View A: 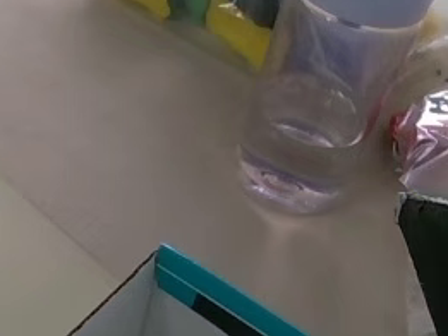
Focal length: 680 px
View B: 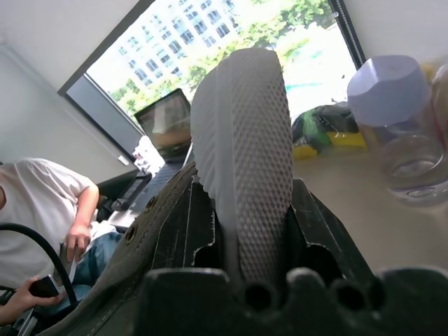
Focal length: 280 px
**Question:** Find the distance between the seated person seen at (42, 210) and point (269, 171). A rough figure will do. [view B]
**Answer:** It's about 107cm.

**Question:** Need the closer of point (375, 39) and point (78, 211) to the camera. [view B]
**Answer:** Point (375, 39) is the nearer one.

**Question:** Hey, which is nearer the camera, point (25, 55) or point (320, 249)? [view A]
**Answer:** Pretty sure it's point (320, 249).

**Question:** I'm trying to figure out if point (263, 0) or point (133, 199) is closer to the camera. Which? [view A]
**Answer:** Point (133, 199) is closer.

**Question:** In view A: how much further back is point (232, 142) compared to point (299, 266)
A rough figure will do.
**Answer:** About 5cm further away.

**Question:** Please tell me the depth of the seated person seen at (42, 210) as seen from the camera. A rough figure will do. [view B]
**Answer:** I'd say 92cm.

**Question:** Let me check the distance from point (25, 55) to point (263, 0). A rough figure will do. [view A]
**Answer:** Somewhere around 14cm.

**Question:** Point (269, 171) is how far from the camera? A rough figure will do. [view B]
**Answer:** Depth: 7cm.

